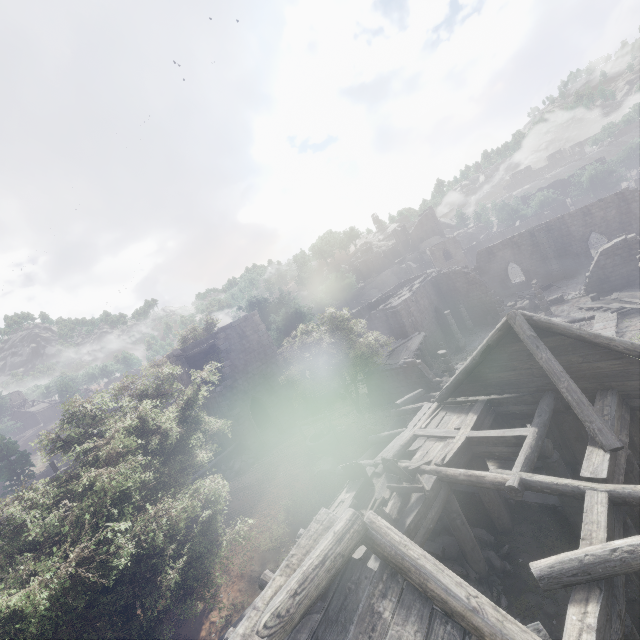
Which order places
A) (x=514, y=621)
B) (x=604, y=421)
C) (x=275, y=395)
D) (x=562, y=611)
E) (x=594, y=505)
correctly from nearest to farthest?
(x=514, y=621) → (x=594, y=505) → (x=604, y=421) → (x=562, y=611) → (x=275, y=395)

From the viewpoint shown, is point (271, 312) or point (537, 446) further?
point (271, 312)

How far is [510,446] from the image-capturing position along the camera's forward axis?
33.4 ft

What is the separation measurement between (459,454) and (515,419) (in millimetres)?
3427

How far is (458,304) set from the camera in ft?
120

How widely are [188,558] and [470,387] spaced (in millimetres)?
11459

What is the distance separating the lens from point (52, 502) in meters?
9.30

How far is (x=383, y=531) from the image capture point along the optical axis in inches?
188

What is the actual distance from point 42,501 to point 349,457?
42.8ft

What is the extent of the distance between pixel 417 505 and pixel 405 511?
0.38m

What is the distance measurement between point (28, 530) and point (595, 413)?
15.3m

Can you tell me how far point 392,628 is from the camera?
12.9ft

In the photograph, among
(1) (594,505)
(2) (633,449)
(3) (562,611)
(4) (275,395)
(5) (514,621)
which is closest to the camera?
(5) (514,621)

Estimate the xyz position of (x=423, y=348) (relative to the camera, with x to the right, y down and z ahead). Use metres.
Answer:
(8.45, 2.33, 26.14)

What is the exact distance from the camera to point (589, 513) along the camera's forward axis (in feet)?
21.9

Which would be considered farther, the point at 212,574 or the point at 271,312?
the point at 271,312

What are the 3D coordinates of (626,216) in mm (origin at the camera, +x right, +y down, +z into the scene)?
(31039, -10481, 32406)

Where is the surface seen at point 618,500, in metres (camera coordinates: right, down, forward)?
(6.35, 3.84, 6.80)

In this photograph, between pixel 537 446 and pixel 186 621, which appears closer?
pixel 537 446

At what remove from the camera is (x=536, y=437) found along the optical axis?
30.9 feet

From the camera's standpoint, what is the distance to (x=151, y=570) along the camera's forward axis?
387 inches

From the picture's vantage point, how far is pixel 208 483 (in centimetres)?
923

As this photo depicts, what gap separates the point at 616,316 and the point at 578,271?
17.3m
